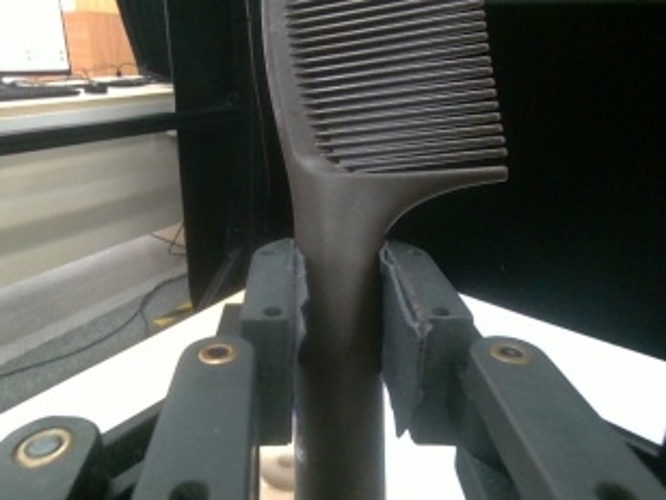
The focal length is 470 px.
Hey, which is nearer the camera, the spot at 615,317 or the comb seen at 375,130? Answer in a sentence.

Measured from the camera, the closer of the spot at 615,317 and the comb seen at 375,130 is the comb seen at 375,130.

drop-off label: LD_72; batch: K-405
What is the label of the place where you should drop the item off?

The drop-off label is LD_72.

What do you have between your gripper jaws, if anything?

I am holding a dark comb by its handle.

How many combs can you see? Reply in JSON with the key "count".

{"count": 1}

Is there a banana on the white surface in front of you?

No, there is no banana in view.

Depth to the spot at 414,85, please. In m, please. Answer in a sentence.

The spot at 414,85 is at a depth of 0.093 m.

